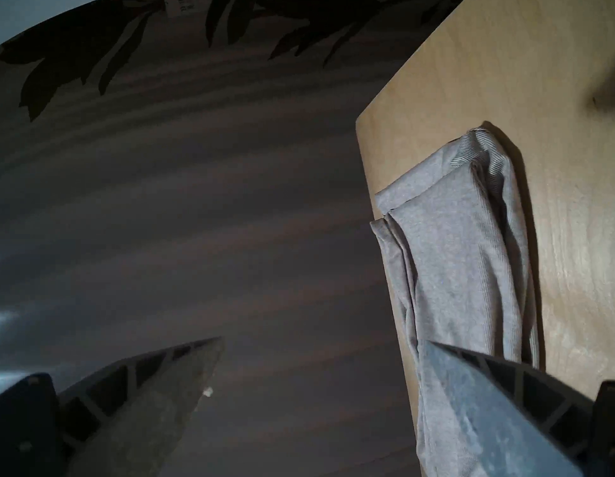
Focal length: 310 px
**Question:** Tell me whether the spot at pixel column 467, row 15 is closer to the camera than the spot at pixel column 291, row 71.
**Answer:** yes

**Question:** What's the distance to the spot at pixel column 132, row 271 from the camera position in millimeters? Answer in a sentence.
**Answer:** I'd estimate 963 millimeters.

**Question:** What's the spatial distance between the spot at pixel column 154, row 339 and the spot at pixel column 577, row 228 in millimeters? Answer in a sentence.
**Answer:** I get 1096 millimeters.

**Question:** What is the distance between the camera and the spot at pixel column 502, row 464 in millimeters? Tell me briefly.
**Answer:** Looks like 60 millimeters.

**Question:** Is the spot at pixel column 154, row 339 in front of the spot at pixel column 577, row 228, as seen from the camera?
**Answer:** no

